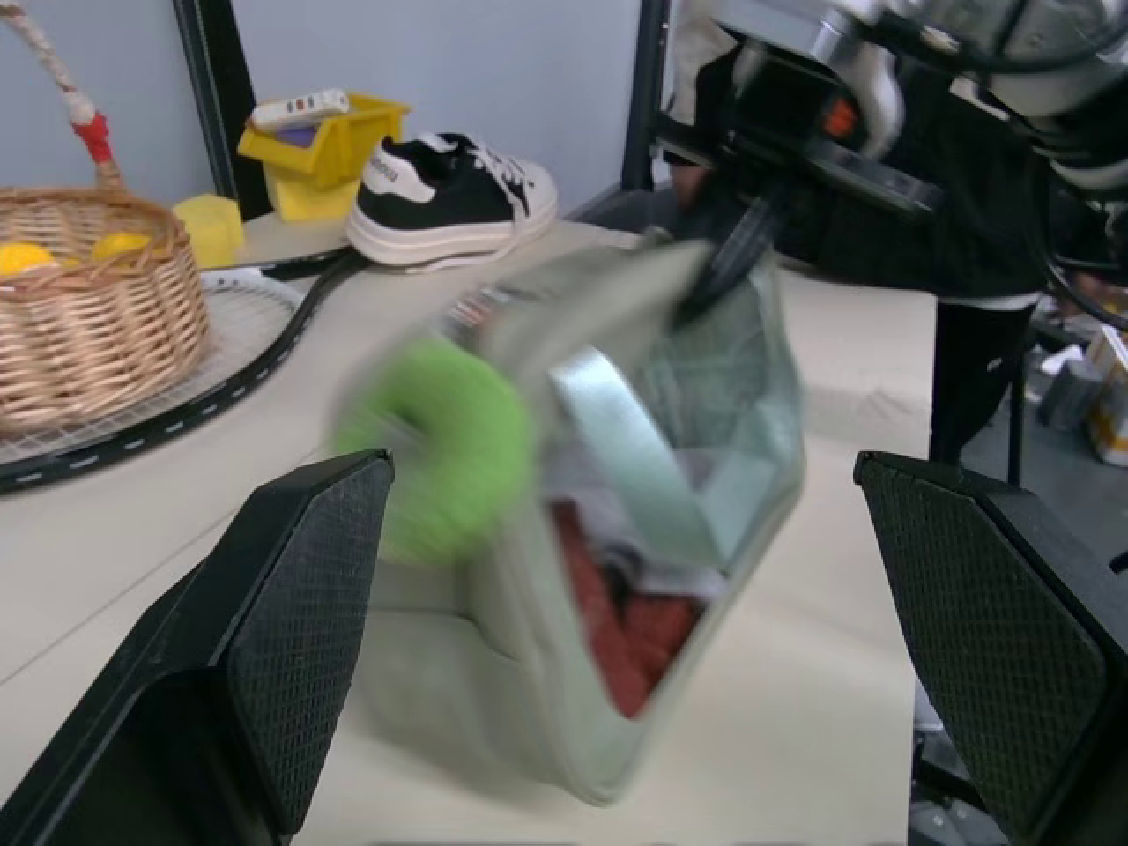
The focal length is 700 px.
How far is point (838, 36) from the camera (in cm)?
23.7
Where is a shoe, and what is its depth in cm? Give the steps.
Location: (441, 185)
Opposite edges: (452, 133), (452, 267)
Apparent size = 267 - 133 = 134 px
Real size: about 13.6 cm
Depth = focal length * real size / apparent size = 700 * 13.6 / 134 = 71.0 cm
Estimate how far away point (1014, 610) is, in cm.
6.9
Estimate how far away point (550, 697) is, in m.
0.200
